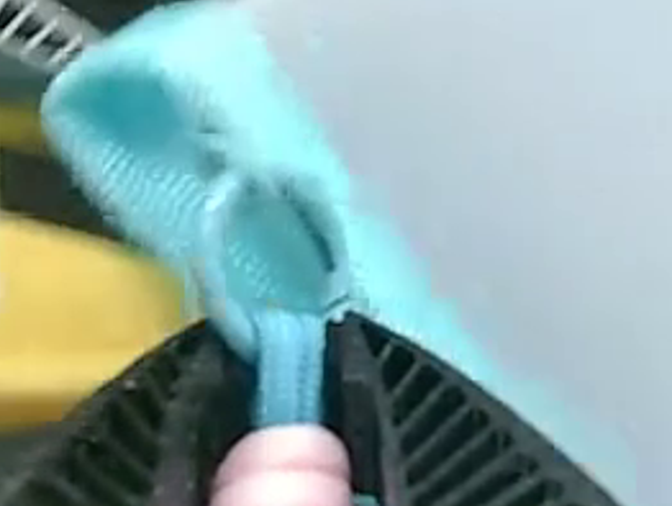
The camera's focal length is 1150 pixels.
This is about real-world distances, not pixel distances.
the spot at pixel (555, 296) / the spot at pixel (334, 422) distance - 12.2 cm
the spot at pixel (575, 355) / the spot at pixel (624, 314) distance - 1.6 cm
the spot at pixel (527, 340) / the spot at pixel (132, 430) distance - 13.1 cm
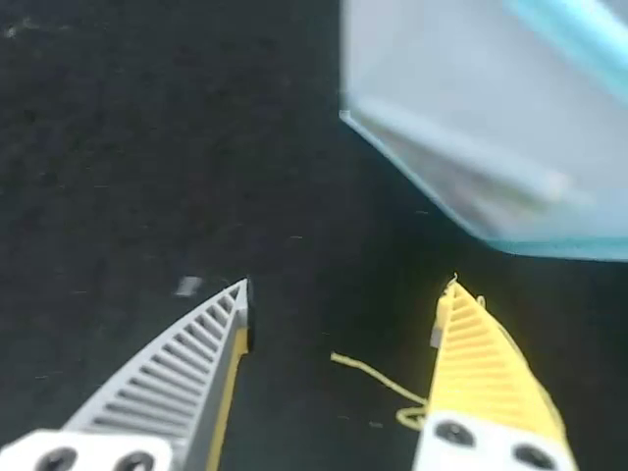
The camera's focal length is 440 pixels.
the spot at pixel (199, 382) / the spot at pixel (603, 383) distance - 25.0 cm
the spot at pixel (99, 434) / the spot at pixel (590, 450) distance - 25.5 cm
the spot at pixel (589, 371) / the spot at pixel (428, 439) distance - 22.9 cm
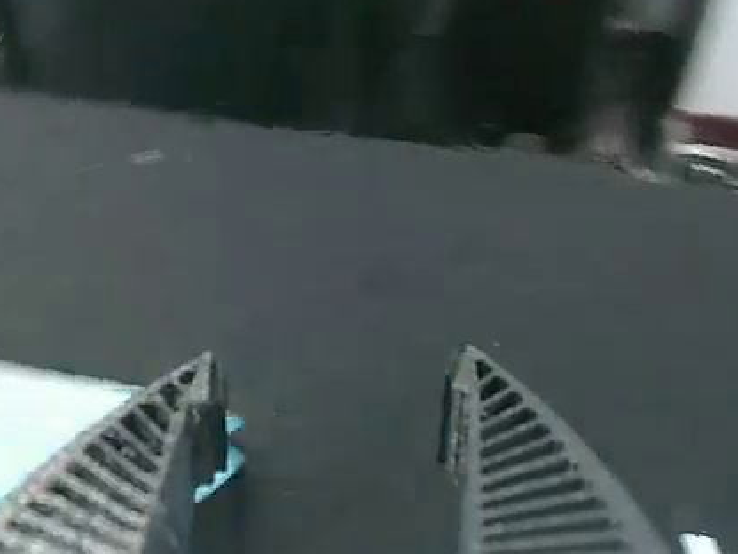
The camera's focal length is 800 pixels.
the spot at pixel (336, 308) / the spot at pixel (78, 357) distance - 11.3 cm
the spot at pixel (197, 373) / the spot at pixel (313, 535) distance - 17.5 cm
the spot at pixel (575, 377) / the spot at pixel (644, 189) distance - 13.3 cm
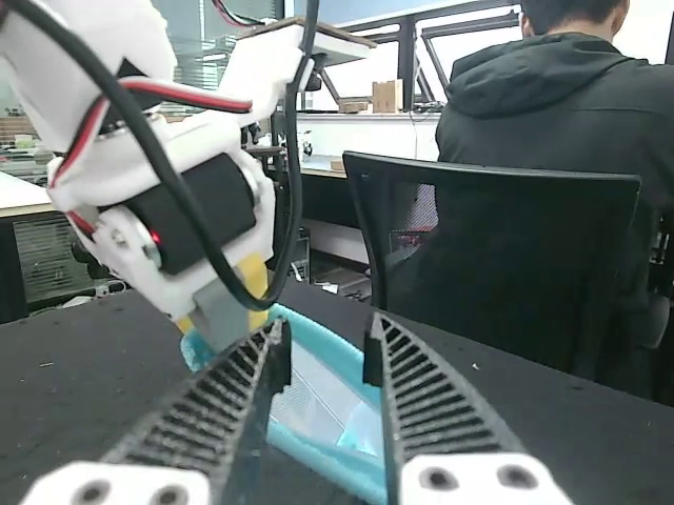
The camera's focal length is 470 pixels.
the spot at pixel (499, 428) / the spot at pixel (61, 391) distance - 40.9 cm
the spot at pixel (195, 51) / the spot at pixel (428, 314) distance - 296.7 cm
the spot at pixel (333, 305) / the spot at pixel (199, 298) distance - 41.6 cm
